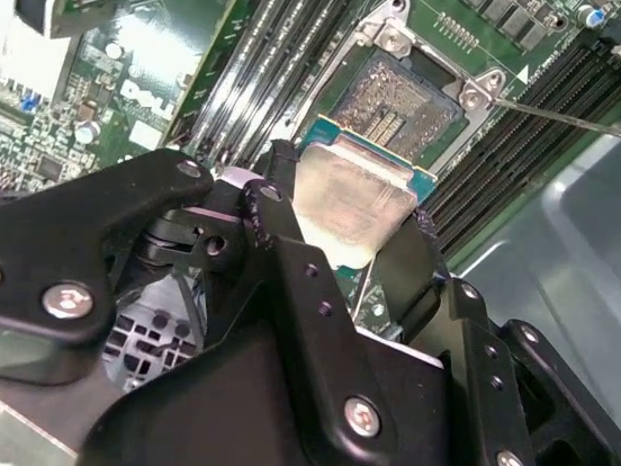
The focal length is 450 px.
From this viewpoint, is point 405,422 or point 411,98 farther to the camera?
point 411,98

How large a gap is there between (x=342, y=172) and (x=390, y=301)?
4.2 centimetres

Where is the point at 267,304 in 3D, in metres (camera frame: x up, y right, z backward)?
(-0.014, -0.008, -0.086)

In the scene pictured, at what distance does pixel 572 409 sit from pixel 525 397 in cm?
1.1

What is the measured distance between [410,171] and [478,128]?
9.1cm

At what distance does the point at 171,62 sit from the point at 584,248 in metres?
0.203

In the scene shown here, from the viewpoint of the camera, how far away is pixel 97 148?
0.225 m

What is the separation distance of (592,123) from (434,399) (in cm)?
17.4

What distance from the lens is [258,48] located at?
19.1 cm

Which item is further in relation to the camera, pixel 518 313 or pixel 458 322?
pixel 518 313

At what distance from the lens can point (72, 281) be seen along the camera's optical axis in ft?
0.207

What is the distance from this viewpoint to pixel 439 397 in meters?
0.084

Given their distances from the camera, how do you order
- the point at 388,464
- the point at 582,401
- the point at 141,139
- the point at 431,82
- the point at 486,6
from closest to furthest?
the point at 388,464 < the point at 582,401 < the point at 486,6 < the point at 431,82 < the point at 141,139

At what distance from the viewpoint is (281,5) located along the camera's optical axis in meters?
0.181

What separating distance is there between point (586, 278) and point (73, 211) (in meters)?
0.196

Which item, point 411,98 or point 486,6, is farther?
point 411,98

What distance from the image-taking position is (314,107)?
208 mm

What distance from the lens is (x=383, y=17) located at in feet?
0.603

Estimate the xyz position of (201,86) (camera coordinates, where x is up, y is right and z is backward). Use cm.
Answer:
(6.1, -4.5, -18.4)

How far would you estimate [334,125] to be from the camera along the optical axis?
0.133 m

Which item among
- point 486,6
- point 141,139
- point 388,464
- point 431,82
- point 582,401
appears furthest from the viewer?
point 141,139

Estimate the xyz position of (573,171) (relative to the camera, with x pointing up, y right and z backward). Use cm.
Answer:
(3.1, 13.3, -22.2)

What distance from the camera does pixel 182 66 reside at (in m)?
0.200
